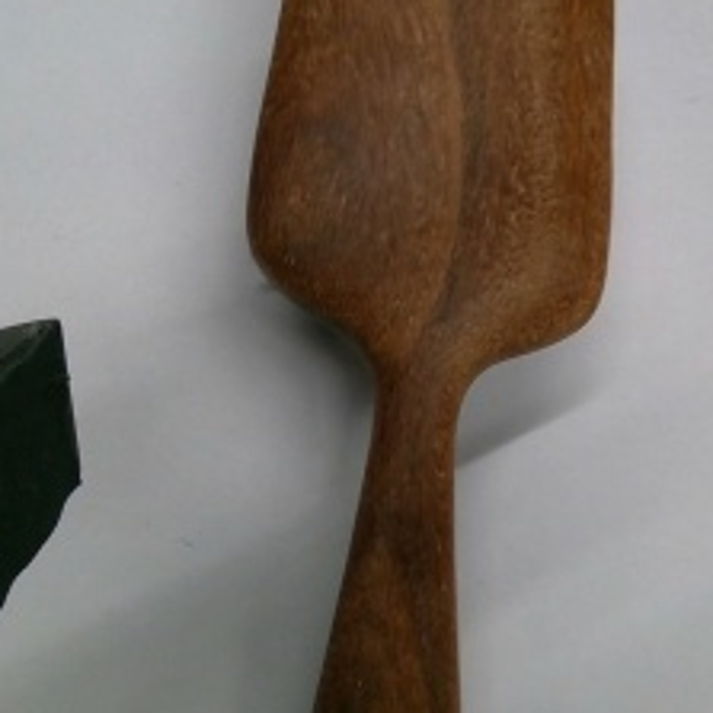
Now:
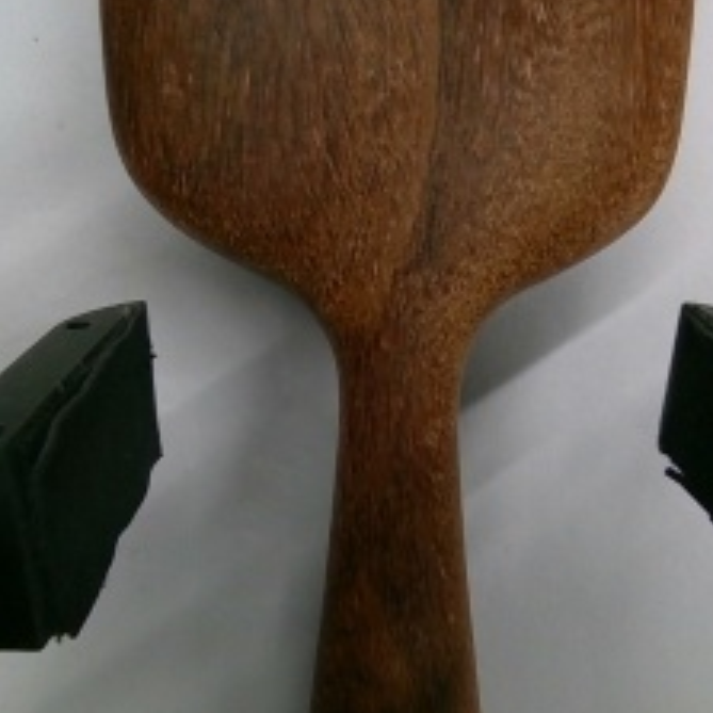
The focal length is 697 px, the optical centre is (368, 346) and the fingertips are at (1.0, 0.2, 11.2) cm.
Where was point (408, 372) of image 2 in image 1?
[426, 392]
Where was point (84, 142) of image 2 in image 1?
[201, 249]
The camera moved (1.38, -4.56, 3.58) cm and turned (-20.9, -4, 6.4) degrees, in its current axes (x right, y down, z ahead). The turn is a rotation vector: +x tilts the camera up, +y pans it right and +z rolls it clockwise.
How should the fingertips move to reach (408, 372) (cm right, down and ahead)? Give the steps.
In image 1: (426, 392)
Lens distortion: small
With the camera's turn undone = (426, 392) rotated by (20.9, 4, -6.4) degrees = (470, 121)
Parallax in y = 121 − 372 = -251 px
Pixels from centre = 121 − 346 = -225 px
Depth = (focal length × move down − pixels from centre × move ahead) / parallax = (697 × (-4.56) − (-225) × 3.58) / (-251) = (-3178.32 − (-805.5)) / (-251) = -2372.82 / (-251) = 9.5 cm
Right of the camera = (x − centre x) × depth / focal length = (408 − 368) × 9.5 / 697 = 0.5 cm
Down from the camera = (y − centre y) × depth / focal length = (372 − 346) × 9.5 / 697 = 0.4 cm
From the fingertips = (right, down, depth) − fingertips = (0.5, 0.4, 9.5) − (1.0, 0.2, 11.2) = (-0.5, 0.2, -1.7) cm
Would the fingertips close on that exact spot? yes
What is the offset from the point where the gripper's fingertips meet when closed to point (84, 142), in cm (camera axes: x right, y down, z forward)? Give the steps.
In image 1: (201, 249)
Lens distortion: small
With the camera's turn undone = (201, 249) rotated by (20.9, 4, -6.4) degrees = (209, -13)
Parallax in y = -13 − 142 = -155 px
Pixels from centre = -13 − 346 = -359 px
Depth = (focal length × move down − pixels from centre × move ahead) / parallax = (697 × (-4.56) − (-359) × 3.58) / (-155) = (-3178.32 − (-1285.22)) / (-155) = -1893.1 / (-155) = 12.2 cm
Right of the camera = (x − centre x) × depth / focal length = (84 − 368) × 12.2 / 697 = -5.0 cm
Down from the camera = (y − centre y) × depth / focal length = (142 − 346) × 12.2 / 697 = -3.6 cm
From the fingertips = (right, down, depth) − fingertips = (-5.0, -3.6, 12.2) − (1.0, 0.2, 11.2) = (-6.0, -3.8, 1.0) cm
Would the fingertips close on that exact spot? no
